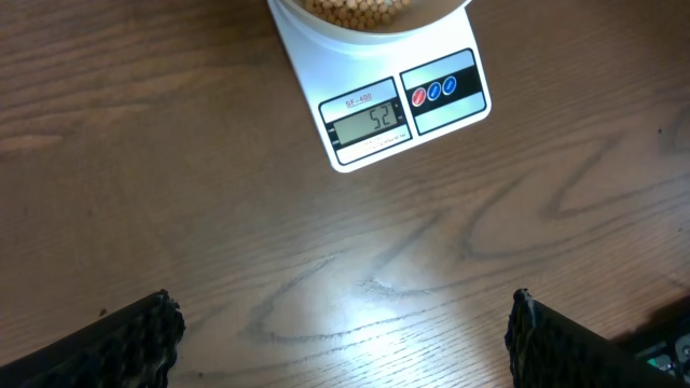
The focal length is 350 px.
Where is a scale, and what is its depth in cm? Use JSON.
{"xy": [396, 92], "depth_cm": 29.1}
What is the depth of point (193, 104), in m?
0.292
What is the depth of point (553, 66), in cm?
32.6
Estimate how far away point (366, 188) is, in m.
0.314
